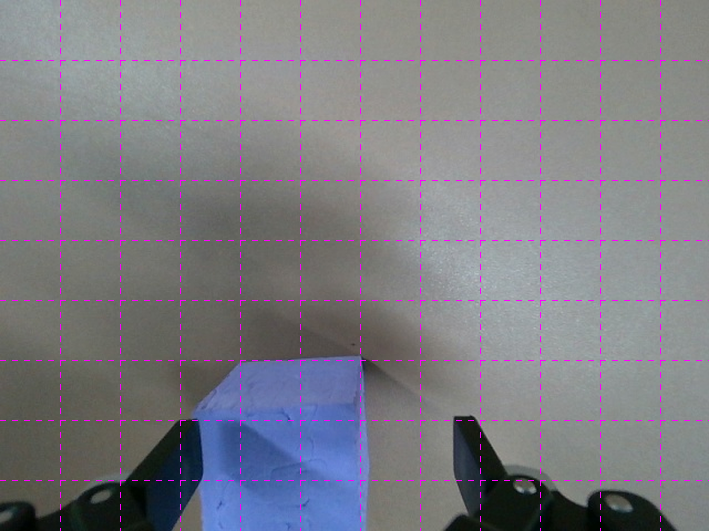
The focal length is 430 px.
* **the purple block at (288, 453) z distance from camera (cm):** 15.4
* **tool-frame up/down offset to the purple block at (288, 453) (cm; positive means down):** 0.6
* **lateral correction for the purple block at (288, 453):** left
